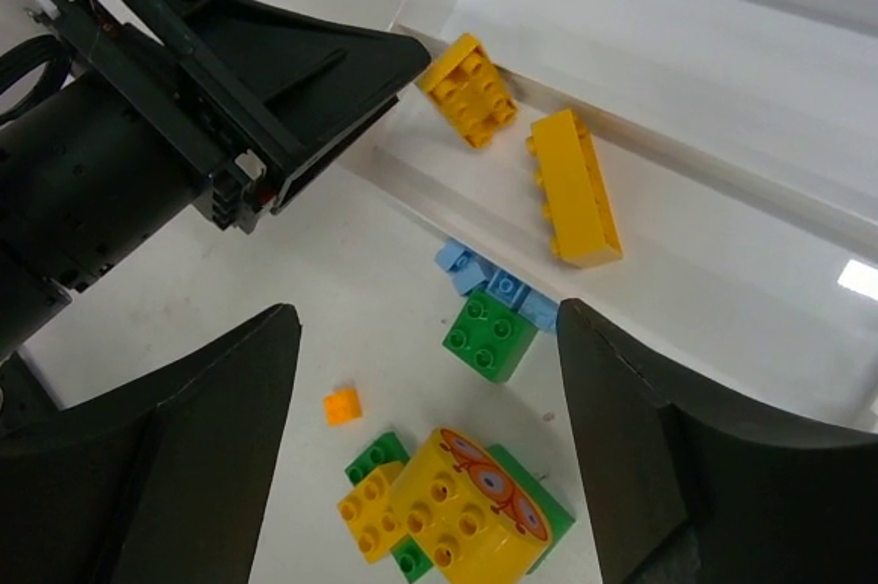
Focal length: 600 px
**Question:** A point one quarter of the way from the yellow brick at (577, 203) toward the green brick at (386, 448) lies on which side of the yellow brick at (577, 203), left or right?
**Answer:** left

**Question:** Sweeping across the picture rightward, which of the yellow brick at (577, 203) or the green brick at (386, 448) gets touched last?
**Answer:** the yellow brick

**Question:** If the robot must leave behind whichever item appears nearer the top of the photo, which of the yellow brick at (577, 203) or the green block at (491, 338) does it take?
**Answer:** the green block

